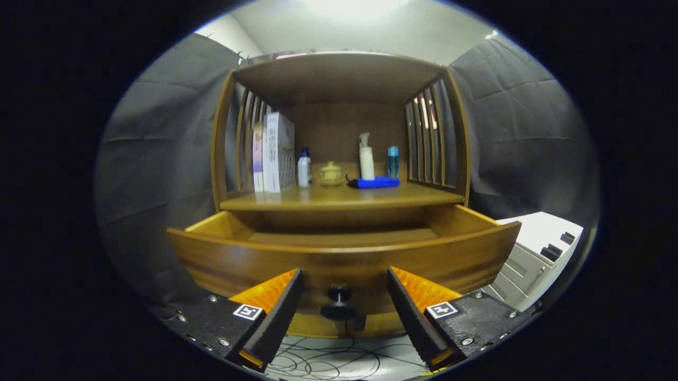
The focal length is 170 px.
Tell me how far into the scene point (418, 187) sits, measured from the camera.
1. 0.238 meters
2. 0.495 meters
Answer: 2. 0.495 meters
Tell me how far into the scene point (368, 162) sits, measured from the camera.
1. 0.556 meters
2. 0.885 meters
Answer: 1. 0.556 meters
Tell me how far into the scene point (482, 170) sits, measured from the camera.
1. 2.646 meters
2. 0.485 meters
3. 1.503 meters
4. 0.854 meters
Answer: 4. 0.854 meters
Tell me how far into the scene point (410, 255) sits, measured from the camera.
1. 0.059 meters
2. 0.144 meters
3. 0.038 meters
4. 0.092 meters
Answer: 2. 0.144 meters
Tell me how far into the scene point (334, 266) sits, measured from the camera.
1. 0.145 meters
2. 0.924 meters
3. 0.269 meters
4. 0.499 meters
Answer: 1. 0.145 meters
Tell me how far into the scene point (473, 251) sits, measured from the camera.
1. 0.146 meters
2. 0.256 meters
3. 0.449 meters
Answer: 1. 0.146 meters
